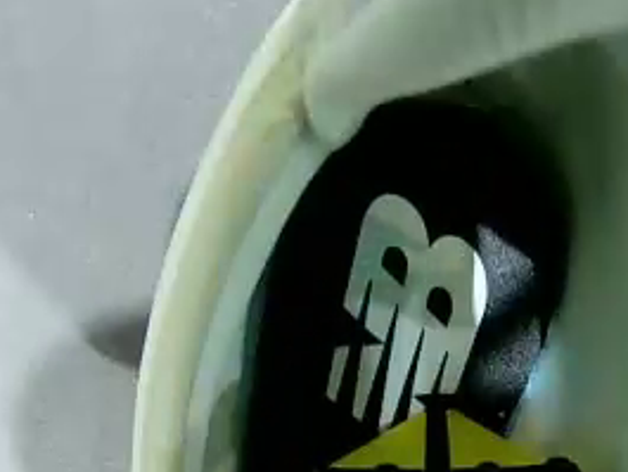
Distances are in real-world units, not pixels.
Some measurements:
What distance separates the point at (x=145, y=17) from the point at (x=209, y=103)?
Answer: 1.4 inches
The point at (x=58, y=69) and the point at (x=171, y=167): distance?
Answer: 2.0 inches
Camera-to-point at (x=15, y=193) range?
Answer: 5.4 inches
